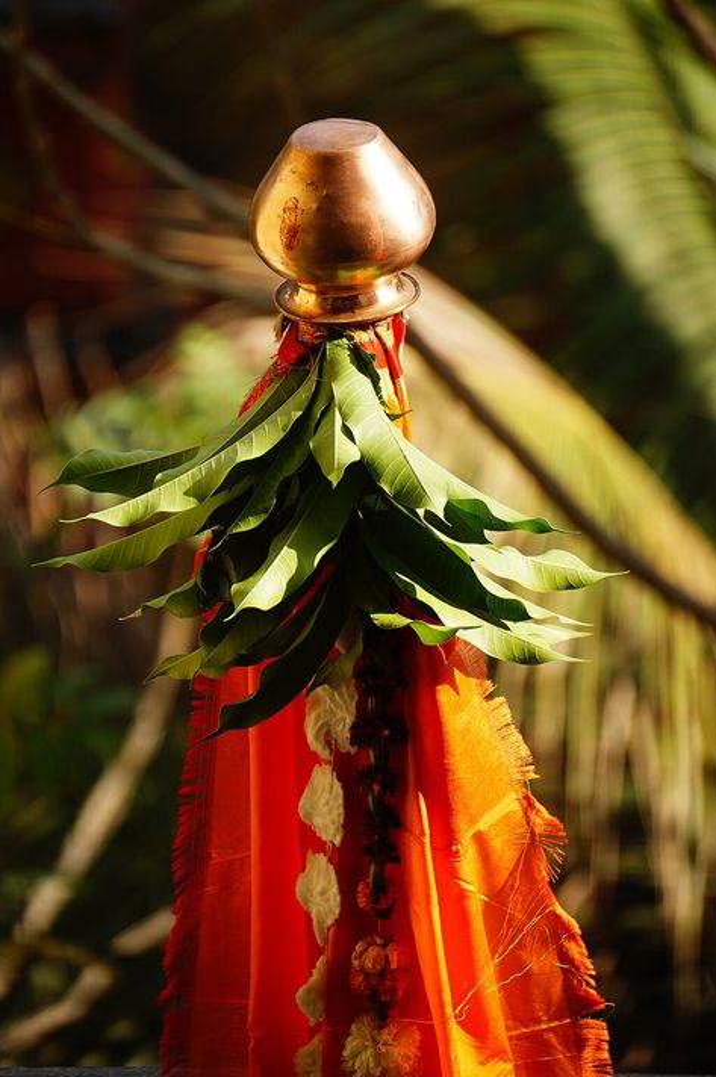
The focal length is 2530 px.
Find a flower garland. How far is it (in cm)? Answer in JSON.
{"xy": [376, 888], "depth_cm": 153.6}
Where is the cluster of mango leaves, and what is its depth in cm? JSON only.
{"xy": [323, 536], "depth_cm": 145.1}
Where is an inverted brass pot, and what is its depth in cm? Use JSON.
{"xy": [342, 223], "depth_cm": 143.6}
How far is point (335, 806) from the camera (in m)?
1.547
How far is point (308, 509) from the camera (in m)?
1.469
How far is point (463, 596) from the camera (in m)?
1.463
